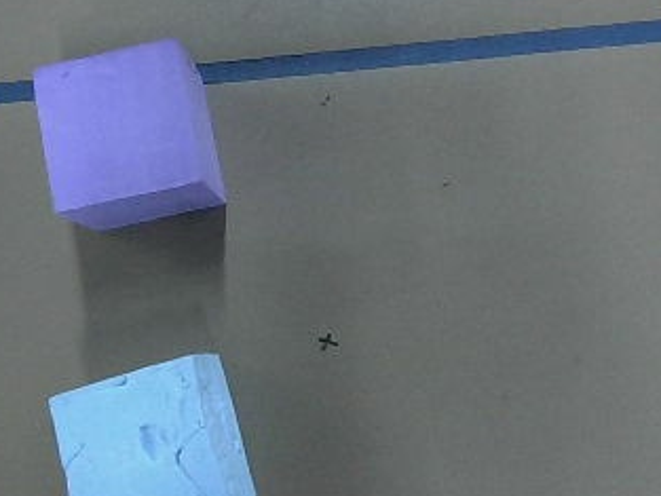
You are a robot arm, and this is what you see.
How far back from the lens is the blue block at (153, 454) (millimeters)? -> around 365 millimeters
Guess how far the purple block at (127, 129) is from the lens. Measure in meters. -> around 0.374 meters
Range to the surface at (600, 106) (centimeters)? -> around 42.8 centimeters
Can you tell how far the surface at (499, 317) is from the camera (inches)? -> around 16.6 inches
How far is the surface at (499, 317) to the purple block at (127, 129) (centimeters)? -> around 17.4 centimeters
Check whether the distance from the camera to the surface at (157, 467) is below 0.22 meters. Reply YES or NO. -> NO
